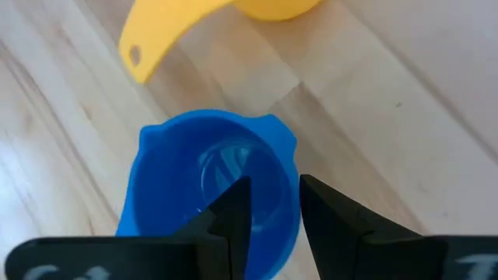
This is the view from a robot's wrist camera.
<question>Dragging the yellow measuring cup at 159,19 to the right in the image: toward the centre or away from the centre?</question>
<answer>toward the centre</answer>
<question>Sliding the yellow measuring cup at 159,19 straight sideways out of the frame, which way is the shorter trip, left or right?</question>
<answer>left</answer>
